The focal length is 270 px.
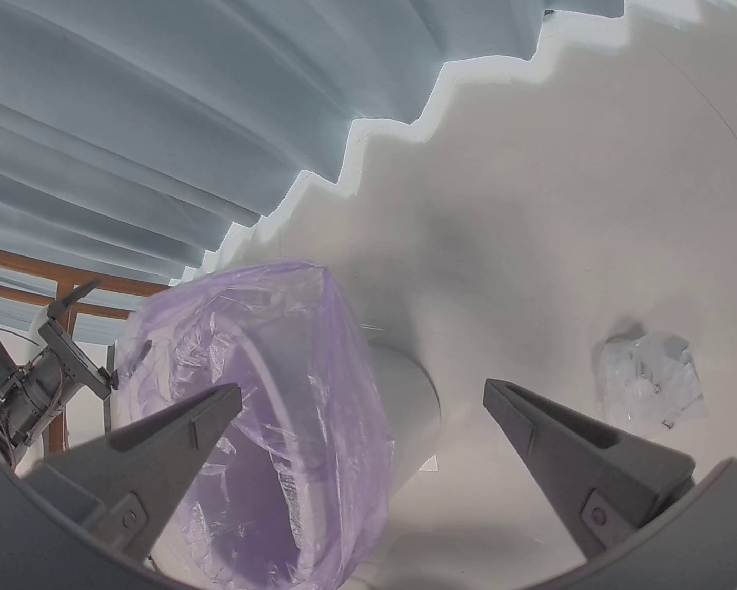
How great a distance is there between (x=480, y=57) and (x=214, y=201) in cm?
57.0

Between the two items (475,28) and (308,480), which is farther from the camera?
(475,28)

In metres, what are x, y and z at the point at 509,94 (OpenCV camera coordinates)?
(0.222, -0.301, 0.306)

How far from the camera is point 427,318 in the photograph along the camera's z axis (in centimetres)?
34.9

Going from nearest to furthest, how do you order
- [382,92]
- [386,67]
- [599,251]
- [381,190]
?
[599,251]
[386,67]
[382,92]
[381,190]

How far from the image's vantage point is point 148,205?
486mm

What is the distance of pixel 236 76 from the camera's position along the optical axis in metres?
0.26

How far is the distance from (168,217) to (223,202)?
19.5 cm

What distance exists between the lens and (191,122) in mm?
339

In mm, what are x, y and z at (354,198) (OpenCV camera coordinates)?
(-26, -175, 462)

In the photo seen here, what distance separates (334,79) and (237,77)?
0.16 meters

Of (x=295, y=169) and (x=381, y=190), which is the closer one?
(x=381, y=190)

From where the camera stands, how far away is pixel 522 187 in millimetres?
292

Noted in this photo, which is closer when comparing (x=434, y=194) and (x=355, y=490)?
(x=355, y=490)

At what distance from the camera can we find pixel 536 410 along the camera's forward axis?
6.9 cm

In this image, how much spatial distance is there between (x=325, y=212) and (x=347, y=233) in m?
0.09

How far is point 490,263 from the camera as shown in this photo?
0.31m

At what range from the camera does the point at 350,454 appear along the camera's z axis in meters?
0.14

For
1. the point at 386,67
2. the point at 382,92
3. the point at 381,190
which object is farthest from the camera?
the point at 381,190

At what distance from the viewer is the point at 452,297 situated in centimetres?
33.3

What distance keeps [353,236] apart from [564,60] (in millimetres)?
463

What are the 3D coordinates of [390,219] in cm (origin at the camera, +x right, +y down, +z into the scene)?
(3.5, -11.9, 40.7)

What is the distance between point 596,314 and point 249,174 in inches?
23.63
